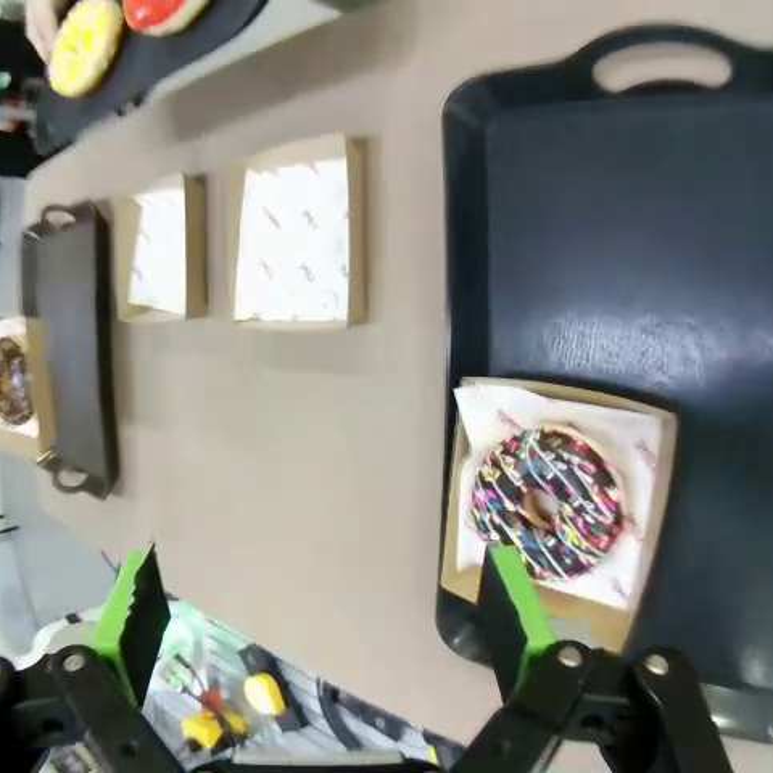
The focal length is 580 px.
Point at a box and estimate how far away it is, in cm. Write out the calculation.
Location: (298, 229)
Edges: (297, 142), (297, 329)
Apparent size = 329 - 142 = 187 px
Actual size ≈ 15.1 cm
Depth = focal length * actual size / apparent size = 580 * 15.1 / 187 = 46.8 cm
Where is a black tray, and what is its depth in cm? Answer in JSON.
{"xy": [635, 232], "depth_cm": 28.8}
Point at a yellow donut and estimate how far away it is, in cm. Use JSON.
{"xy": [90, 31], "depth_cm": 40.9}
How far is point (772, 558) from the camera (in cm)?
25.0
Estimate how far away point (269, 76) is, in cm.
46.4
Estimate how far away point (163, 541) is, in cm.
66.8
